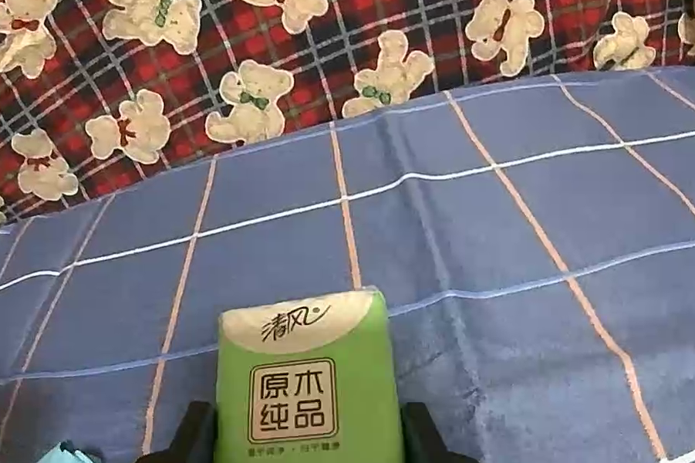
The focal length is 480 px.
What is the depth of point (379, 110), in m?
0.326
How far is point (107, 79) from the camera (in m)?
0.305
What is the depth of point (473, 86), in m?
0.314
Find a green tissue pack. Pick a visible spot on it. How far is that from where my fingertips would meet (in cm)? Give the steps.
Where the fingertips would meet: pixel (308, 422), depth ~ 12.9 cm
Green tissue pack: pixel (308, 454), depth ~ 10.3 cm
Forward = object depth - fingertip depth = 10.3 - 12.9 = -2.6 cm
Right of the fingertips ~ 0.0 cm
Down from the fingertips ~ 0.0 cm
Distance = sqrt(forward**2 + right**2 + down**2) = sqrt((-2.6)**2 + 0.0**2 + 0.0**2) = 2.6 cm
